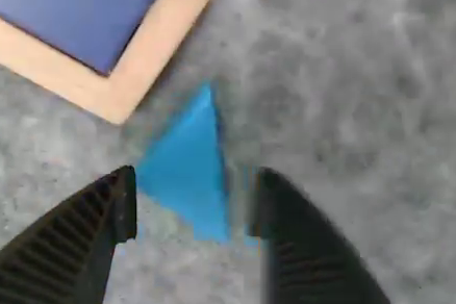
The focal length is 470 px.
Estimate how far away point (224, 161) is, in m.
0.131
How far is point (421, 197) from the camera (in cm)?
13.7
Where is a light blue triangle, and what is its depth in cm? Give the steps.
Location: (179, 172)
Endpoints: (137, 173), (221, 162)
Size in the image = √((221 - 137)² + (173 - 162)²) = 85 px
Real size ≈ 2.3 cm
Depth = focal length · real size / size in the image = 470 · 2.3 / 85 = 12.7 cm
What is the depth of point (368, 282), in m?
0.088
